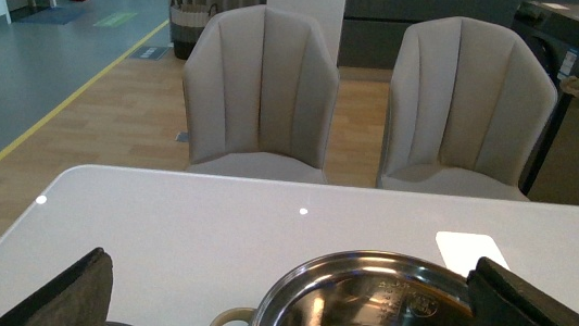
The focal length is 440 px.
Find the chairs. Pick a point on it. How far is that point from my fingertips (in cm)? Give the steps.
Where the fingertips would meet: at (286, 266), depth: about 10.2 cm
Chairs: at (261, 95), depth: about 142.2 cm
Forward = object depth - fingertip depth = 142.2 - 10.2 = 132.0 cm
Right of the fingertips: about 3.3 cm
Down from the fingertips: about -28.2 cm
Distance = sqrt(forward^2 + right^2 + down^2) = sqrt(132.0^2 + 3.3^2 + (-28.2)^2) = 135.0 cm
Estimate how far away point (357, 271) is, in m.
0.403
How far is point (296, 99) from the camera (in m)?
1.384
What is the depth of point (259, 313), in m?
0.360
